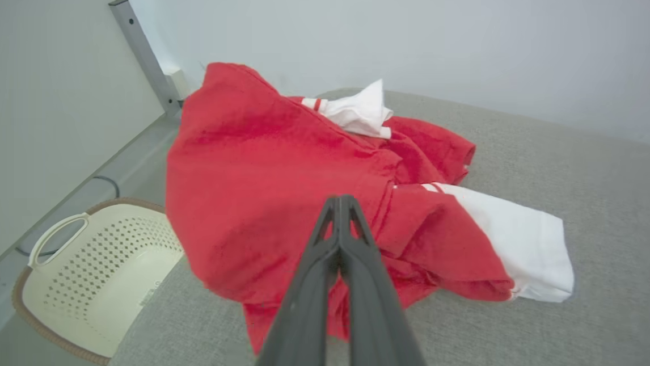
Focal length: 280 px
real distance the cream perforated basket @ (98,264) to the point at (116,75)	19 inches
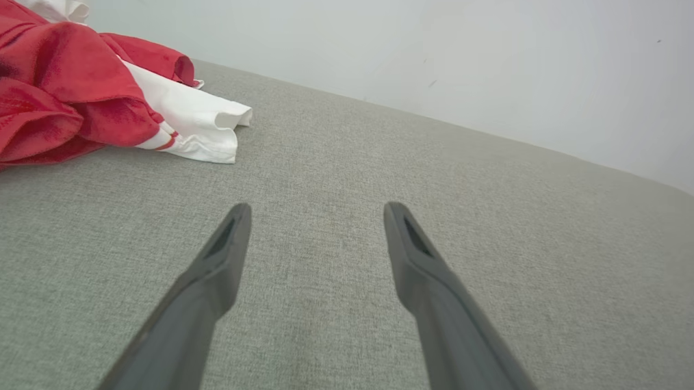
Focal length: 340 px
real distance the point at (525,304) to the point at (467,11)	22 inches
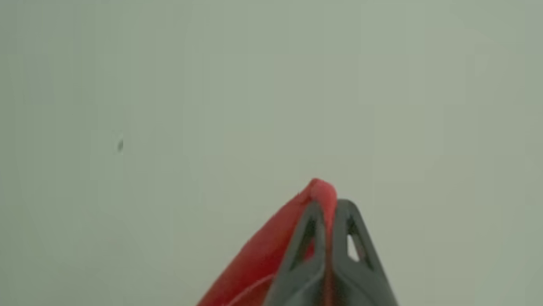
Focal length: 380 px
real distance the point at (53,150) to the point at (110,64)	4 inches
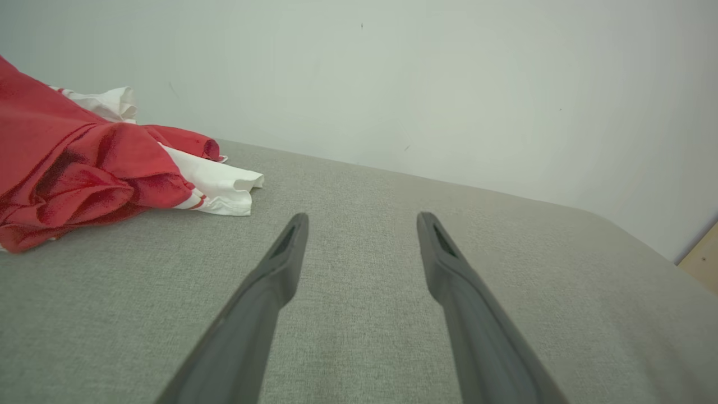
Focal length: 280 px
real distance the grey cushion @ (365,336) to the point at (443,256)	6 inches
